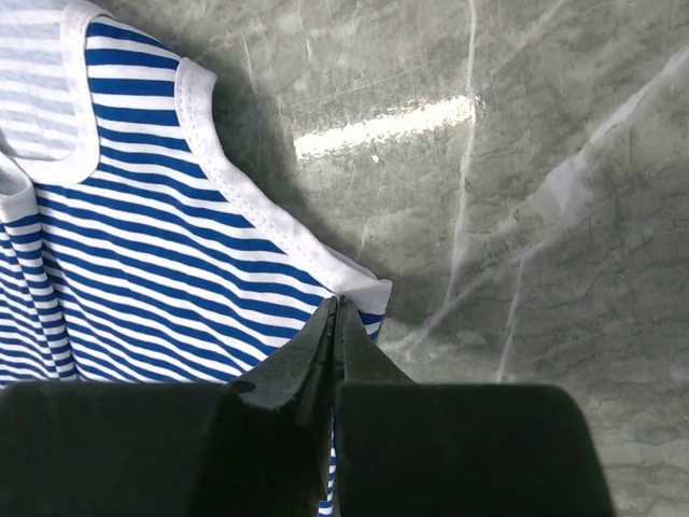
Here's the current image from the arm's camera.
The spot at pixel 432,176 — depth? Reply in plain English. -> Depth: 128 millimeters.
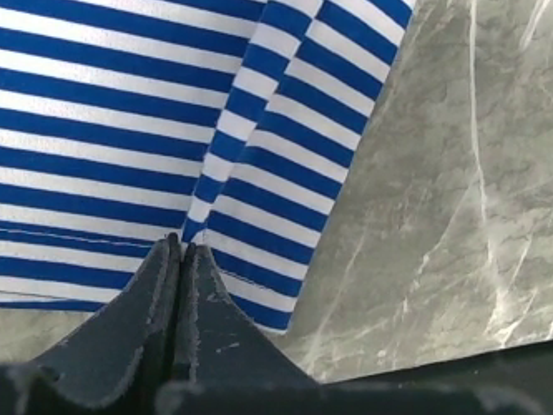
The spot at pixel 137,24 — depth? Reply in plain English. -> Depth: 152 millimeters.
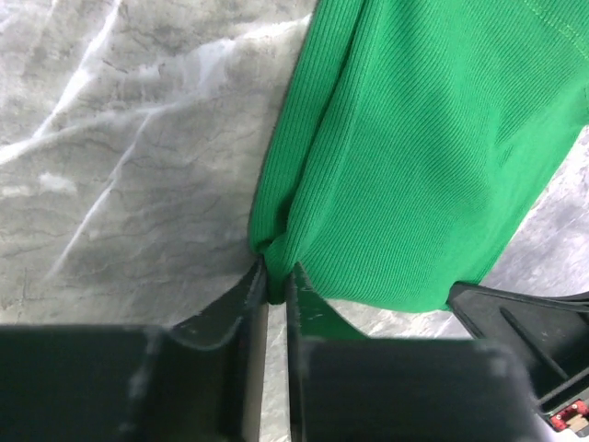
The spot at pixel 338,383 — depth? Reply in plain English. -> Depth: 30 millimeters.
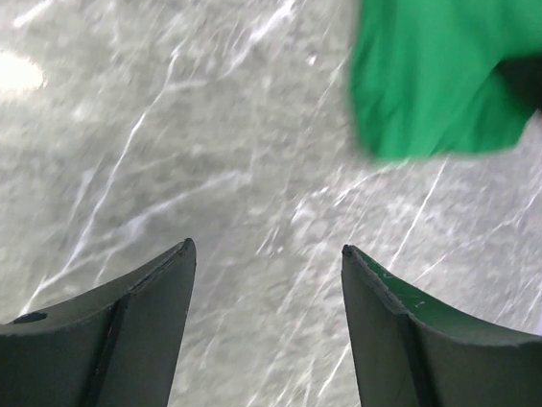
The spot at pixel 443,52 — depth? Reply in plain English. -> Depth: 331 millimeters.
